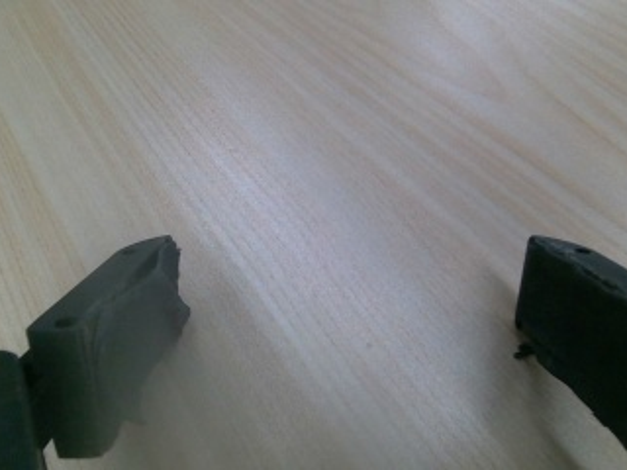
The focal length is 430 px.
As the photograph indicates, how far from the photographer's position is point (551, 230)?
117 millimetres

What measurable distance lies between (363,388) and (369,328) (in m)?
0.014

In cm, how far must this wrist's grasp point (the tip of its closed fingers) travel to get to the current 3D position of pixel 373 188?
2.4

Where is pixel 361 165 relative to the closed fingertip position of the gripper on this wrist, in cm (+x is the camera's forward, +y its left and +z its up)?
(1.5, -0.6, 2.7)

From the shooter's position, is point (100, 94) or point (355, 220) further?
point (100, 94)

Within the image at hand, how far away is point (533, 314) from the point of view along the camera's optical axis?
0.280ft

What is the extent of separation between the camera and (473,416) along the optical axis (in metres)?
0.094

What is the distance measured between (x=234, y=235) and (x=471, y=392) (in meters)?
0.070

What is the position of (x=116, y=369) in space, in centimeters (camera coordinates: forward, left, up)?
(6.7, 3.1, -2.1)

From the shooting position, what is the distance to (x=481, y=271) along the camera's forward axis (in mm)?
111

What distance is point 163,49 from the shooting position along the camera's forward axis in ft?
0.496

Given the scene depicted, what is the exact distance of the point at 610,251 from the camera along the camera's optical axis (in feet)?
0.374

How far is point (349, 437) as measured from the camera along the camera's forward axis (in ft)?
0.302

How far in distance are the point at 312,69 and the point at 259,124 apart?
3.0 centimetres

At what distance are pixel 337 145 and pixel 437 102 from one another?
38mm

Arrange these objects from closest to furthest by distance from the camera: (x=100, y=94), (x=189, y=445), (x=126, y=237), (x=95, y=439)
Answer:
(x=95, y=439) < (x=189, y=445) < (x=126, y=237) < (x=100, y=94)

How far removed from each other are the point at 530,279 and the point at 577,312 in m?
0.013

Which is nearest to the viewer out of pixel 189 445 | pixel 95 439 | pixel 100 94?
pixel 95 439

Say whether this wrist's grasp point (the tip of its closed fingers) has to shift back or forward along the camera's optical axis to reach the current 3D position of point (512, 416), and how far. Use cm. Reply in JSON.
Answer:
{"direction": "back", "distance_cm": 1.8}

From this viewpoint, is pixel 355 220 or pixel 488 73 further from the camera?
pixel 488 73

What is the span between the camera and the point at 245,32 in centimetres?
15.6

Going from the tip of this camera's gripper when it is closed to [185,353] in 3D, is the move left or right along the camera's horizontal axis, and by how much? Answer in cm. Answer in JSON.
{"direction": "left", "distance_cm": 3.8}

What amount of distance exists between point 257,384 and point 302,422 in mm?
13

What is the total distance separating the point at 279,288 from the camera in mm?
108

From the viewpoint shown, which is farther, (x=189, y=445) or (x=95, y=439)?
(x=189, y=445)

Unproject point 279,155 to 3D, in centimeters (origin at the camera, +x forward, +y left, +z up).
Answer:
(12.9, 1.0, 2.4)

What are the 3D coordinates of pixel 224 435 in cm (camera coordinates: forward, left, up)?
(9.2, 1.9, -4.4)
